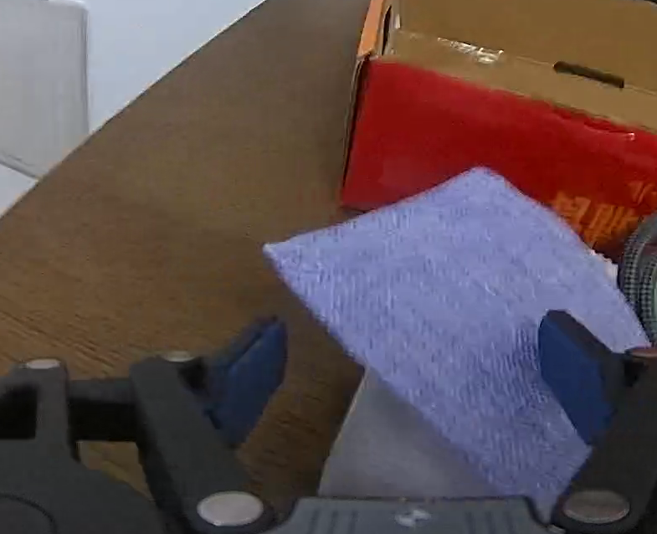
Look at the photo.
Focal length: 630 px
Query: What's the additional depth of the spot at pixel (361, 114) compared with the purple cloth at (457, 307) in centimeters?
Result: 7.5
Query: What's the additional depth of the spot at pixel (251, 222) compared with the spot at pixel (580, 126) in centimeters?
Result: 3.4
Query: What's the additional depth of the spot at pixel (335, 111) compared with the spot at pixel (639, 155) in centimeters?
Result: 10.5
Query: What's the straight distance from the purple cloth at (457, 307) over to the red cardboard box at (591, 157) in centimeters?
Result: 11.0
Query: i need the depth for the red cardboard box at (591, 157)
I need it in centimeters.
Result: 22.6
